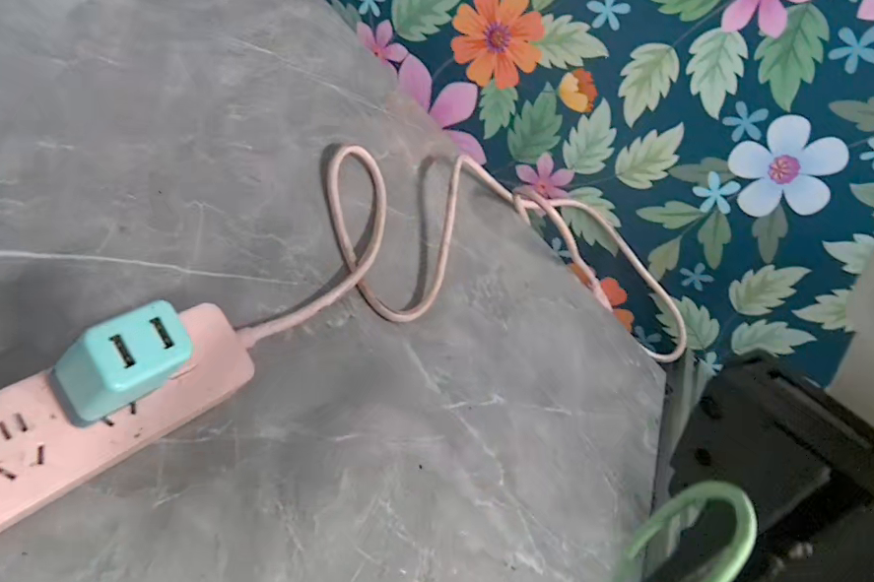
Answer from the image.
the teal charger block real-world length = 5cm
the teal charger block depth = 25cm
the teal charger block measured width = 3cm
